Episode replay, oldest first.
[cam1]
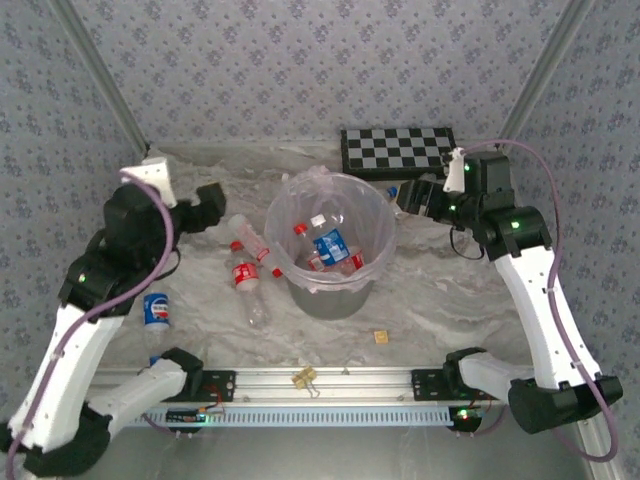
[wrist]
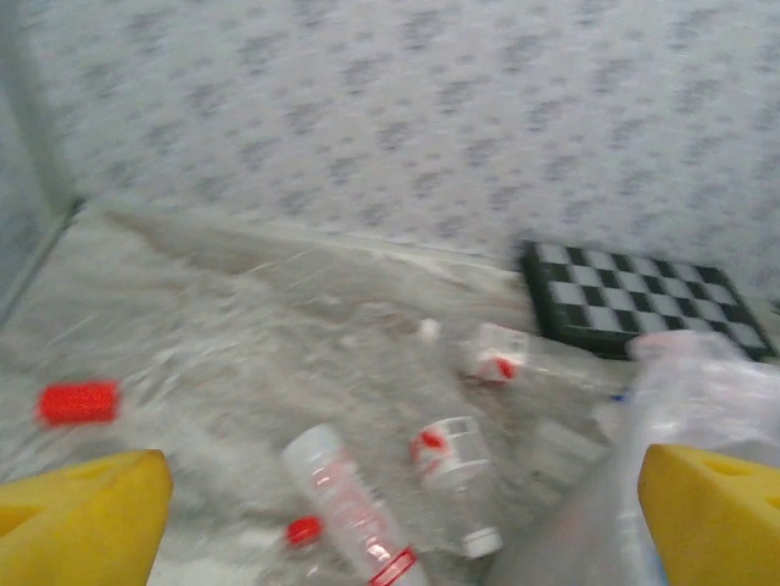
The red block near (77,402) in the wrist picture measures four centimetres across.
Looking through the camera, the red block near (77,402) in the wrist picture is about forty-four centimetres away.
